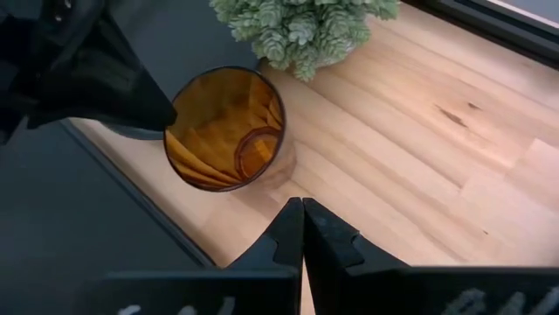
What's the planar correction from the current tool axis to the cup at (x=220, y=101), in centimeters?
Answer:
Left: 5.5 centimeters / up: 2.1 centimeters.
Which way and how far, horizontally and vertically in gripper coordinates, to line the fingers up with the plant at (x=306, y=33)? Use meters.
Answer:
Right: 0.011 meters / up: 0.070 meters.
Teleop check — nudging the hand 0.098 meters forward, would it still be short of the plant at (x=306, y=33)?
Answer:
Yes.
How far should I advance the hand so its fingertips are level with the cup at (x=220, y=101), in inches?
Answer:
5.0 inches.
